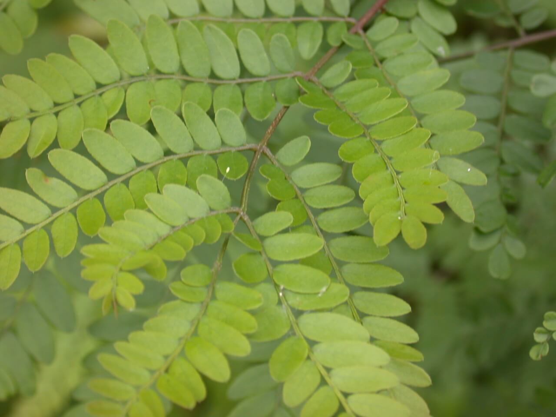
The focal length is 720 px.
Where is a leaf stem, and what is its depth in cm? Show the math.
Pixel: (153, 77)
Endpoints: (8, 120), (302, 73)
Apparent span = sqrt((302 - 8)^2 + (120 - 73)^2) = 298 px
Real span: about 7.8 cm
Depth = focal length * real span / apparent span = 720 * 7.8 / 298 = 18.8 cm
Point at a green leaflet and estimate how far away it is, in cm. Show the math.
Pixel: (331, 327)
Endpoints: (299, 322), (368, 333)
Apparent span = sqrt((368 - 299)^2 + (333 - 322)^2) = 70 px
Real span: about 1.6 cm
Depth = focal length * real span / apparent span = 720 * 1.6 / 70 = 16.5 cm
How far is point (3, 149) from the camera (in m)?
0.178
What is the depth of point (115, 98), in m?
0.189
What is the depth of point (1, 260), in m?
0.168
